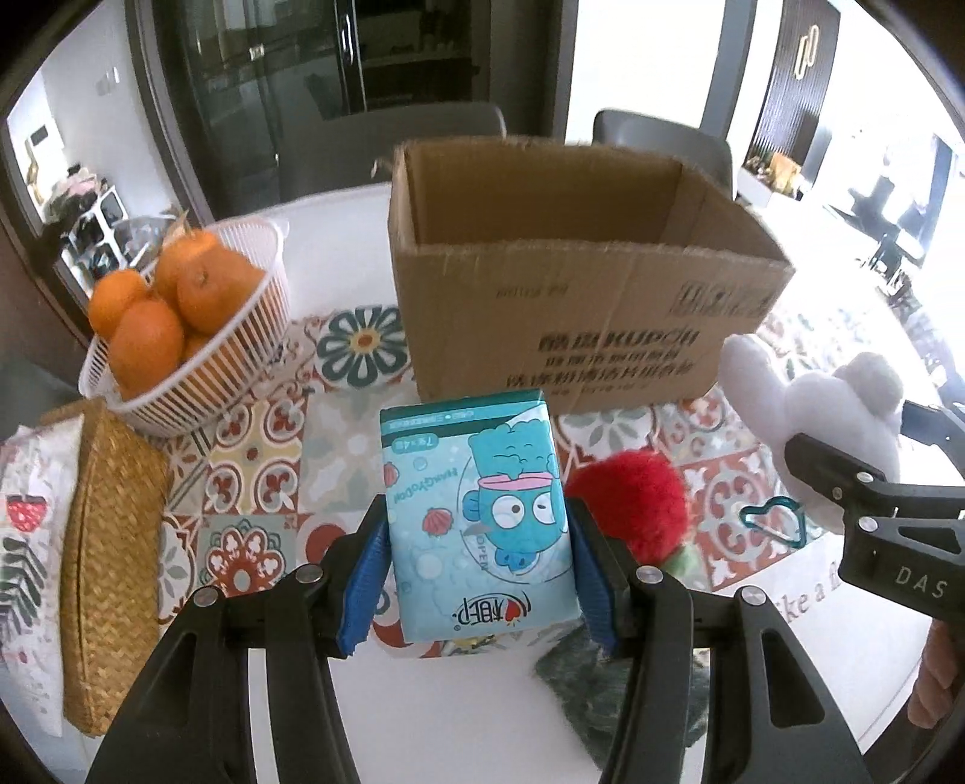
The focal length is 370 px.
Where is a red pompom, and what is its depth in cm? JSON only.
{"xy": [634, 494], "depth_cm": 17.0}
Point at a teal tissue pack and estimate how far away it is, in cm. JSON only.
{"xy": [474, 491], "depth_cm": 10.2}
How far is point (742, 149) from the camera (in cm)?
165.5
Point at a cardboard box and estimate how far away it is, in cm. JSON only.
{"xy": [594, 276], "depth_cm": 15.1}
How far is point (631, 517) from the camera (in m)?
0.167
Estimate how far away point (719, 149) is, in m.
0.519
